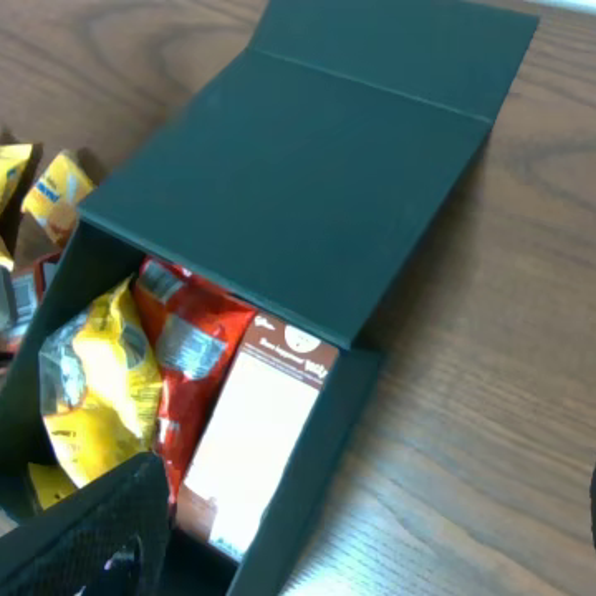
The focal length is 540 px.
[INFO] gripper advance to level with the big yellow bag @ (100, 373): 0.195 meters
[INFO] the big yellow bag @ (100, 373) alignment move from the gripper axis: Left by 0.162 meters and down by 0.102 meters
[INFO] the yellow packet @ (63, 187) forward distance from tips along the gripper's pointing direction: 0.336 meters
